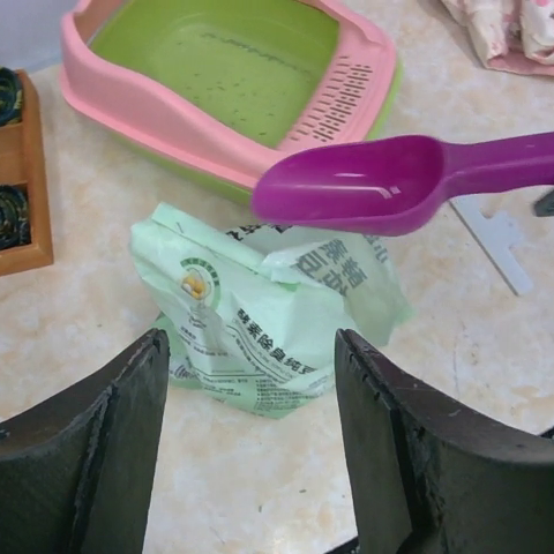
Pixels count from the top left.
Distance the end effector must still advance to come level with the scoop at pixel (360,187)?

6.4 inches

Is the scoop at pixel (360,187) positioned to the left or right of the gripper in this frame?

right

